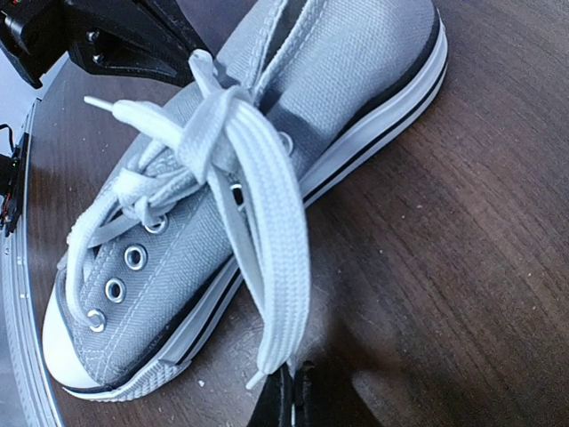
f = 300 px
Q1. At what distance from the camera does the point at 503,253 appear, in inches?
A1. 3.1

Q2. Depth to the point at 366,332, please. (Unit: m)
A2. 0.092

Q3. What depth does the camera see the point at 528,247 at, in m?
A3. 0.074

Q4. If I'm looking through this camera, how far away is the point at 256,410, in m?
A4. 0.064

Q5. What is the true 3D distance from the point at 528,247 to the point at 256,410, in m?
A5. 0.093

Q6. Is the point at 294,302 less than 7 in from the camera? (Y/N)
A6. Y.

